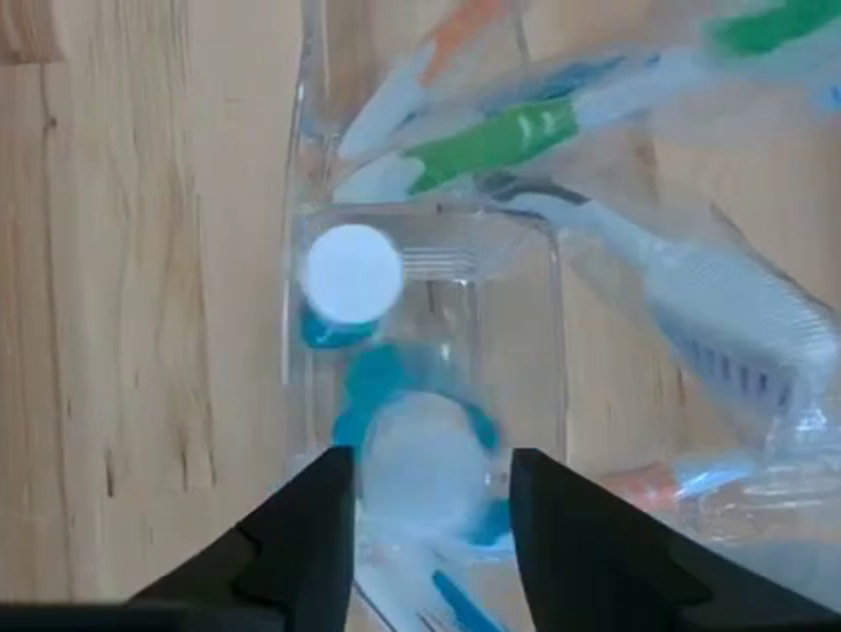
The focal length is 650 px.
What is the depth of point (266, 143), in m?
0.244
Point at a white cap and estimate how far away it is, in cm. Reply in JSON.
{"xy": [352, 273], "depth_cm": 14.4}
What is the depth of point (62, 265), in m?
0.236
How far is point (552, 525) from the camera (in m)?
0.085
